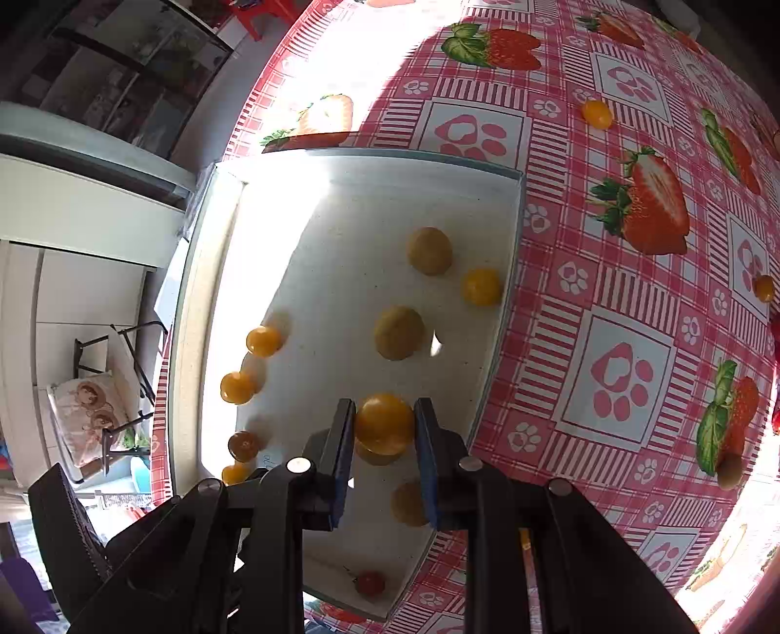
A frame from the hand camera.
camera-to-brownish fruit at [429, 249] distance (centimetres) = 14.2
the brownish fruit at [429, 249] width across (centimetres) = 2.3
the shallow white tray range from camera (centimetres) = 18.0
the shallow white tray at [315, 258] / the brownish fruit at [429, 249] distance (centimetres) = 7.5
